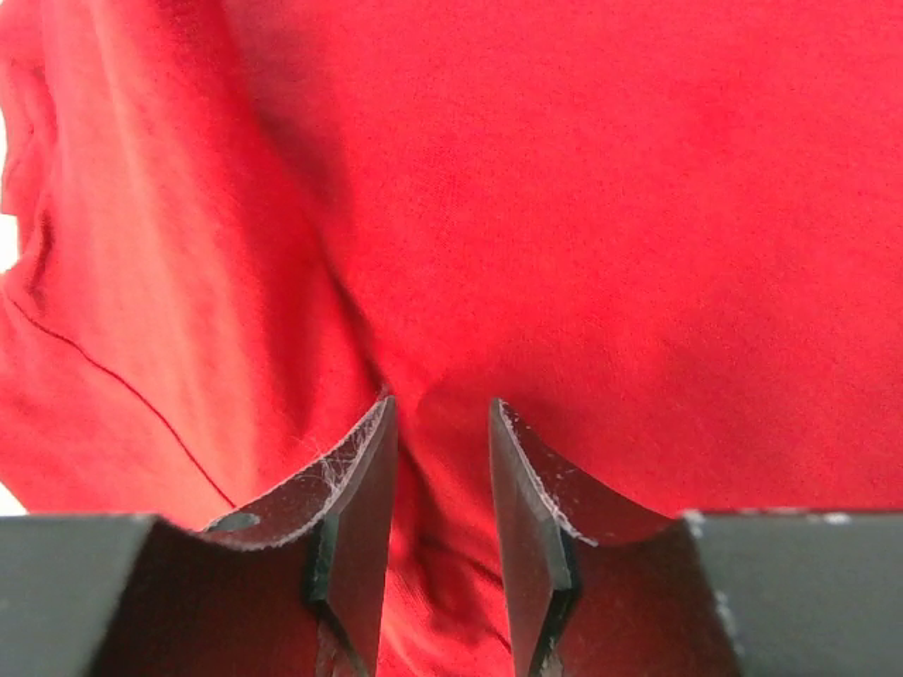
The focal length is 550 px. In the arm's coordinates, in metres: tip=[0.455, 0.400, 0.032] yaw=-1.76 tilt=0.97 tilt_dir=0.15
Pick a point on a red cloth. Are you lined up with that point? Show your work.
Red cloth: at (613, 215)
Spot straight below the gripper: (455, 413)
Error right in the picture: about 0.045 m
Error up in the picture: about 0.051 m
Picture right, in the arm's axes = (cos(yaw), sin(yaw)) = (cos(-1.76), sin(-1.76)) = (-0.188, -0.982)
Picture up, in the arm's axes = (-sin(yaw), cos(yaw)) = (0.982, -0.188)
Move = error right * picture right + error up * picture up = 0.045 * (-0.188, -0.982) + 0.051 * (0.982, -0.188) = (0.042, -0.054) m
Target = tip + move = (0.455, 0.400) + (0.042, -0.054) = (0.497, 0.346) m
Length of the move = sqrt(0.042^2 + (-0.054)^2) = 0.068 m
Lined up (within 0.02 m)? 0.068 >= 0.02, so no
